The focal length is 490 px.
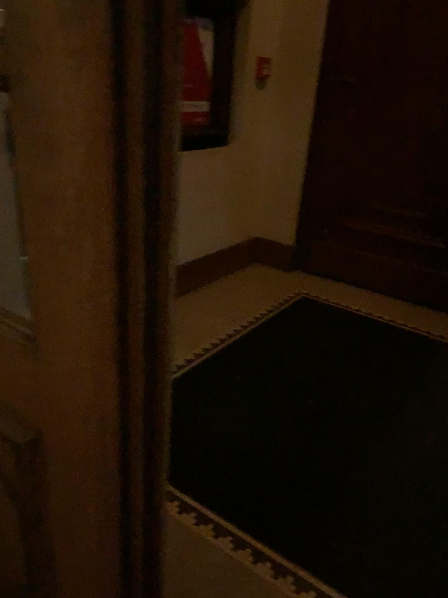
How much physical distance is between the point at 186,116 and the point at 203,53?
405mm

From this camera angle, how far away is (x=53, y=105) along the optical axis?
1.70 feet

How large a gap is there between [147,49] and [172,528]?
160cm

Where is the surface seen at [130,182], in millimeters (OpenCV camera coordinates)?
(-95, -113, 505)

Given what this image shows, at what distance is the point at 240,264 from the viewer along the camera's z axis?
402cm

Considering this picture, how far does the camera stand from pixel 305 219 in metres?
3.95

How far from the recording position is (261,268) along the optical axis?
4.04 meters

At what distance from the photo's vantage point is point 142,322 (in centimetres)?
58

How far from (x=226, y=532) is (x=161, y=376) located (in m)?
1.28

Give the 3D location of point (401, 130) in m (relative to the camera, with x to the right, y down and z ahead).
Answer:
(1.22, -1.10, 3.37)

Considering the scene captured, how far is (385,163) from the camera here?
137 inches

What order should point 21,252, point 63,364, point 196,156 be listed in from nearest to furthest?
point 63,364 < point 21,252 < point 196,156

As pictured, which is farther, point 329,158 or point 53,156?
point 329,158

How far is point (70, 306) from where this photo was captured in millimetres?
610

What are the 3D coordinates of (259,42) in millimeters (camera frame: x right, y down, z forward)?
(253, -1765, 3480)

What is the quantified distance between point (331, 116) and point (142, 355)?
343 cm

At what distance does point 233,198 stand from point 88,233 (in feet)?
10.8

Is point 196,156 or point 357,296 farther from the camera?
point 357,296

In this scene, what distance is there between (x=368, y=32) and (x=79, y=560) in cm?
353

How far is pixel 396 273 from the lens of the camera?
3.64m

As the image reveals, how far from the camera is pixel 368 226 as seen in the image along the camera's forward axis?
3682 mm

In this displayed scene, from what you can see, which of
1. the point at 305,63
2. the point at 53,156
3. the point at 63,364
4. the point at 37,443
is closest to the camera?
the point at 53,156

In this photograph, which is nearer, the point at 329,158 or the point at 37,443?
the point at 37,443
